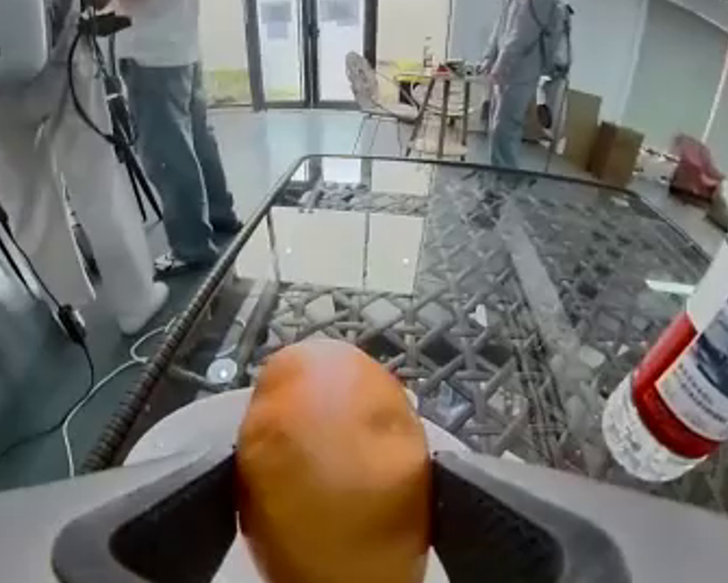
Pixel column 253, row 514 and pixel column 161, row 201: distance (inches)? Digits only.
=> 51.1
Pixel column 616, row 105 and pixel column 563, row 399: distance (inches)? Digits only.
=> 193.2
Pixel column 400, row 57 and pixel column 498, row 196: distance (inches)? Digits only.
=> 156.8
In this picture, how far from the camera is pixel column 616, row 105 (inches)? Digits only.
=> 128.1
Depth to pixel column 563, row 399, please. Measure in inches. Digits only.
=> 8.4
